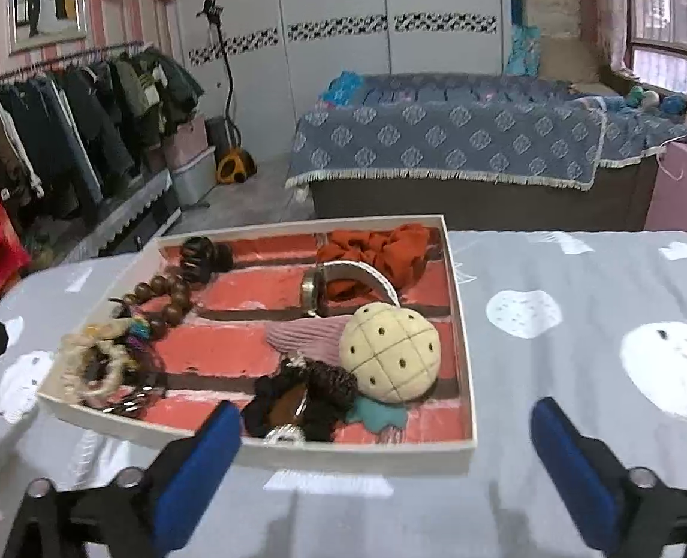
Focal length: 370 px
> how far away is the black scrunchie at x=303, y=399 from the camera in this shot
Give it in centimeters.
Approximately 20.6 centimeters.
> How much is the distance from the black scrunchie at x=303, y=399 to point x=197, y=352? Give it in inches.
Approximately 4.8 inches.
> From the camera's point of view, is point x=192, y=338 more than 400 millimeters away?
No.
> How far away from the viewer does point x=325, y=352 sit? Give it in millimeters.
Approximately 233 millimeters.
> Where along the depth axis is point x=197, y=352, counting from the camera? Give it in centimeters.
Approximately 28.1 centimeters.
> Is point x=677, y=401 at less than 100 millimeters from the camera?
No.
